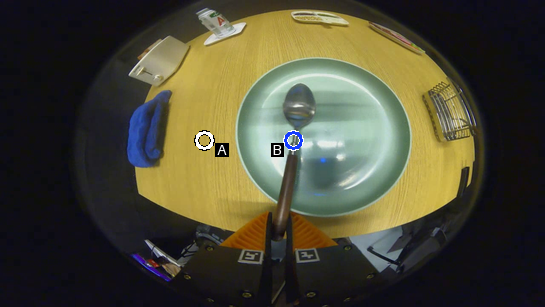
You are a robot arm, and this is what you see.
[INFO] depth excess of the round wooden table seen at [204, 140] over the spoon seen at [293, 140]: 5 cm.
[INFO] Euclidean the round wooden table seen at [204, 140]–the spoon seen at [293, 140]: 14 cm.
